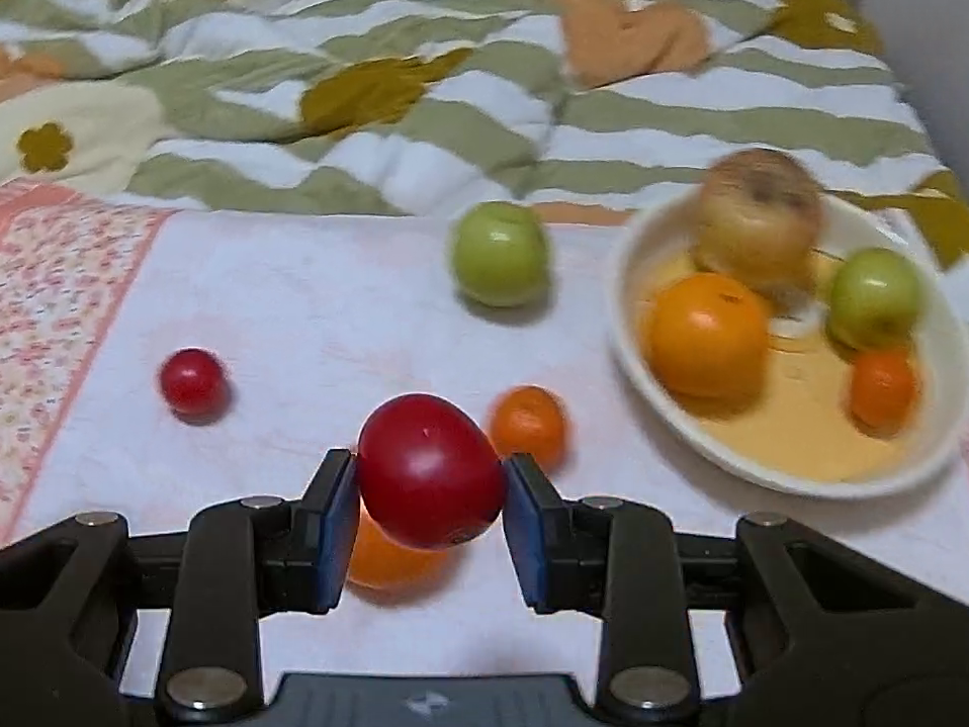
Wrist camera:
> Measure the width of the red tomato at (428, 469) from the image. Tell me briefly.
Looks like 30 mm.
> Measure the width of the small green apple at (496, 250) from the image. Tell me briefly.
Looks like 48 mm.
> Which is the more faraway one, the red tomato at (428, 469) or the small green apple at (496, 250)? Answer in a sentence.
The more distant is the small green apple.
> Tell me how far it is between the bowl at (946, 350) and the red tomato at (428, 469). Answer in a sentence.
The distance is about 333 mm.
